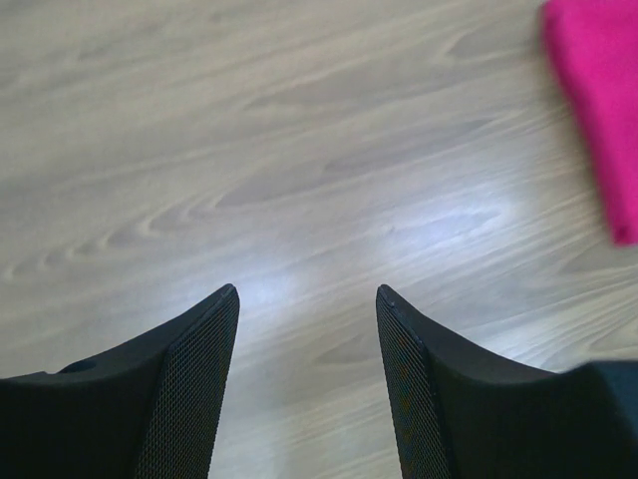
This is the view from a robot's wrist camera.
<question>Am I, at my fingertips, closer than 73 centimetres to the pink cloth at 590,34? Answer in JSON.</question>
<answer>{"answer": true}</answer>
